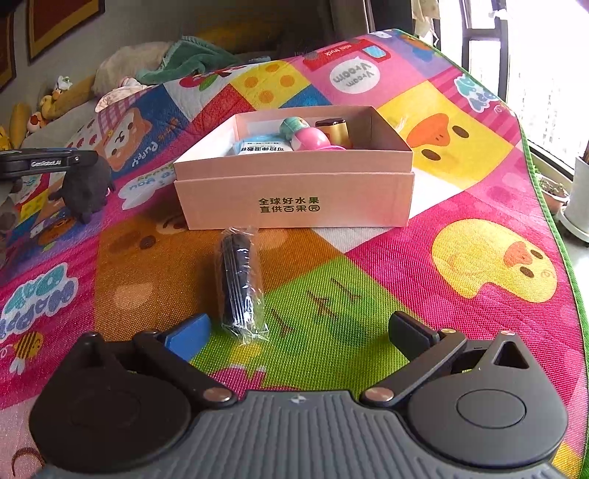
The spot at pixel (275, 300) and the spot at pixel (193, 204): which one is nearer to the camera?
the spot at pixel (275, 300)

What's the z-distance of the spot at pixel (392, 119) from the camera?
37.6 cm

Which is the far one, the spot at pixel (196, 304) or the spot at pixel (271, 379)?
the spot at pixel (196, 304)

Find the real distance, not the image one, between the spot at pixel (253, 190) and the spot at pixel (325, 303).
10.6 cm

